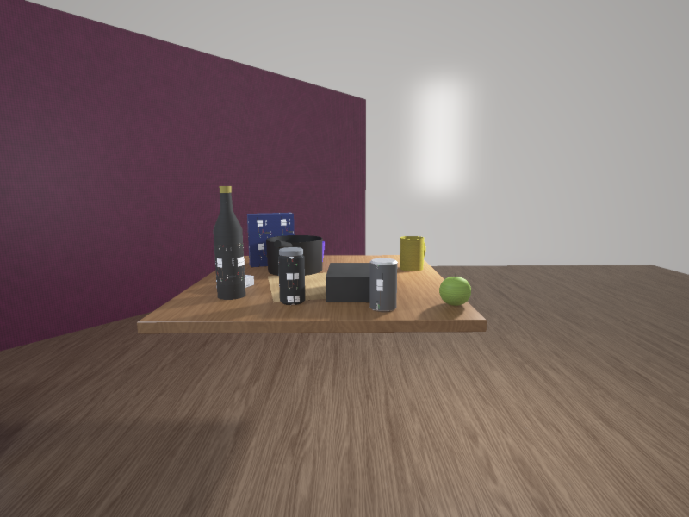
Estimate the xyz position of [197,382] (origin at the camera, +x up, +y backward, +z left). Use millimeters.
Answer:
(-763, -2467, 906)

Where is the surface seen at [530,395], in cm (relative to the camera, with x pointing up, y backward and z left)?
(-78.2, -229.0, -106.8)

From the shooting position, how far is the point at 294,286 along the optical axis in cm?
101.1

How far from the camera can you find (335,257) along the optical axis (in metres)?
1.695

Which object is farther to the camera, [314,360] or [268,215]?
[314,360]

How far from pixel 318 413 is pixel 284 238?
3.591 ft

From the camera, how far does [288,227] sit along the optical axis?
151.2 centimetres

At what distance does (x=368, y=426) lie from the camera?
200.0cm

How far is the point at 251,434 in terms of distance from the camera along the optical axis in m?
1.945

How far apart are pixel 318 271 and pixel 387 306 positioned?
0.483 m

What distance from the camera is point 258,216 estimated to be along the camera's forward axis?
1.472 m

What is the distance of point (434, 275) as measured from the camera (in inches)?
53.10

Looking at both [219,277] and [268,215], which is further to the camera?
[268,215]

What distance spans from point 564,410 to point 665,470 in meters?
0.487

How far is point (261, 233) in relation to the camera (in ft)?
4.871

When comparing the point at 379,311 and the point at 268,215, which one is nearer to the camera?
the point at 379,311

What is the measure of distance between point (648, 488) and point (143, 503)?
1.973 m
